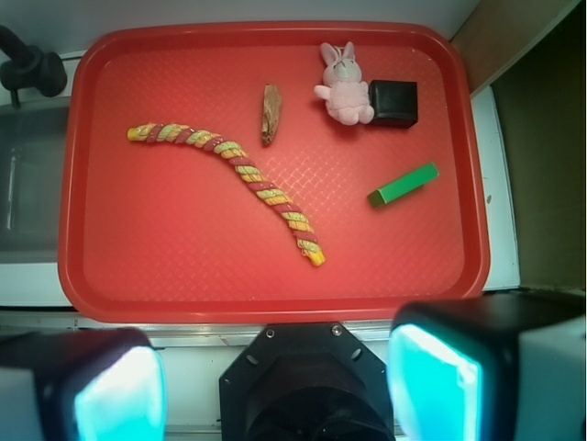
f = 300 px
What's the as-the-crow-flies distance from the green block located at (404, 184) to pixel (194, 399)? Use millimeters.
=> 277
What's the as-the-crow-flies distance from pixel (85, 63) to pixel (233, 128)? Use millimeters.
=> 164
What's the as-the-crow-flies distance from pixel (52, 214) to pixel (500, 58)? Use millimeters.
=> 447
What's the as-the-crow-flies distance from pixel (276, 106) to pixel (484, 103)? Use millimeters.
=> 229
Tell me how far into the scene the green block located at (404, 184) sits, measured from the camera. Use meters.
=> 0.278
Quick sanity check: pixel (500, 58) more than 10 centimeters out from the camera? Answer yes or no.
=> yes
